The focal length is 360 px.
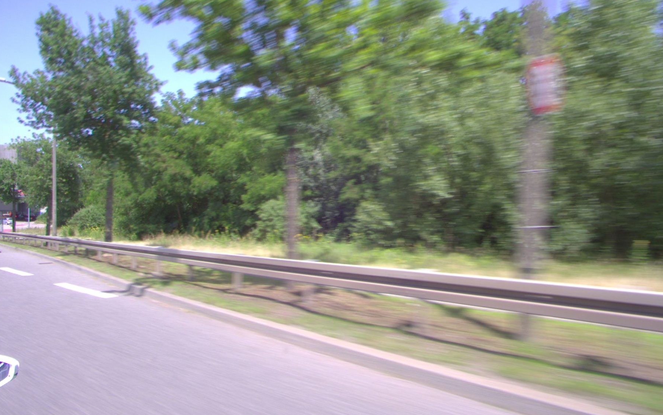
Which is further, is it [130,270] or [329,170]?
[329,170]

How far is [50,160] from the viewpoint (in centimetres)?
2171

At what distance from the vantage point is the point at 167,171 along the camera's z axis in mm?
21097

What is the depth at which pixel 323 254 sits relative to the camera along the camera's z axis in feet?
42.6

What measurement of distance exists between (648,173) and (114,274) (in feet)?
44.0

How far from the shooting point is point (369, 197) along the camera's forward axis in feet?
47.8

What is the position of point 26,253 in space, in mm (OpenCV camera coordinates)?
(-15638, 2293, 18895)

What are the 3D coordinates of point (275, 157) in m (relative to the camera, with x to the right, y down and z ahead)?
(-1.15, -0.97, 7.52)

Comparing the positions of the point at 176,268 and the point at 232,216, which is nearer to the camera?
the point at 176,268

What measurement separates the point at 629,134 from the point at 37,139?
29361mm

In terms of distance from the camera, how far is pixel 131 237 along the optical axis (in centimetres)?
2508

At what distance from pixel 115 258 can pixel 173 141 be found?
12.0 m

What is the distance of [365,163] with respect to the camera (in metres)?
16.8

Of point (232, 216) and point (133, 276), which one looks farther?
point (232, 216)

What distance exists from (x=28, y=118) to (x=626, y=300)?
59.7 ft

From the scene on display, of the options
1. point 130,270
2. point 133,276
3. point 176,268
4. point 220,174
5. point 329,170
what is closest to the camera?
point 133,276

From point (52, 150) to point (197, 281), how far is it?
2142 cm

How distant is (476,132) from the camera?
366 inches

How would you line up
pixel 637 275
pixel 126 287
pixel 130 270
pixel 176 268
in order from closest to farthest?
pixel 637 275 → pixel 126 287 → pixel 130 270 → pixel 176 268

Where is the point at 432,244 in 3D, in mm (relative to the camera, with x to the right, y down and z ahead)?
(3371, 1199, 11989)

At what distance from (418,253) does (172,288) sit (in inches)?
269

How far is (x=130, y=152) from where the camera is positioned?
14622mm

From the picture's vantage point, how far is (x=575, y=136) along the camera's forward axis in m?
8.57
